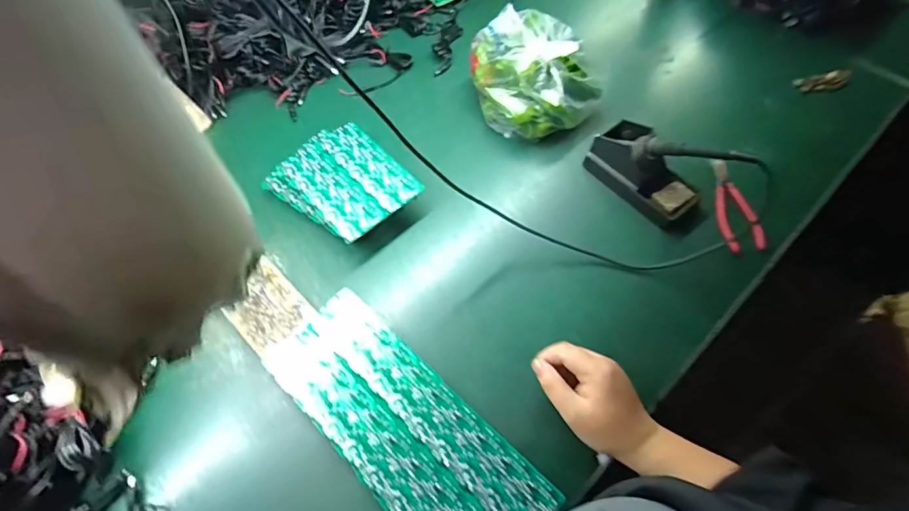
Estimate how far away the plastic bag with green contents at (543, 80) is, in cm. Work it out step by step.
Edges: (534, 9), (534, 140)
Physical size ≈ 19.6 cm
Apparent size = 140 - 9 = 131 px
Focal length ≈ 460 px
Distance = focal length * physical size / apparent size = 460 * 19.6 / 131 = 68.8 cm
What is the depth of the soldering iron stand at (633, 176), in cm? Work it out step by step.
Edges: (599, 135), (692, 209)
Physical size ≈ 16.0 cm
Apparent size = sqrt((692 - 599)^2 + (209 - 135)^2) = 119 px
Distance = focal length * physical size / apparent size = 460 * 16.0 / 119 = 61.8 cm
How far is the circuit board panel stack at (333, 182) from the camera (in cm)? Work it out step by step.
Edges: (302, 144), (384, 220)
Physical size ≈ 15.5 cm
Apparent size = sqrt((384 - 302)^2 + (220 - 144)^2) = 112 px
Distance = focal length * physical size / apparent size = 460 * 15.5 / 112 = 63.7 cm
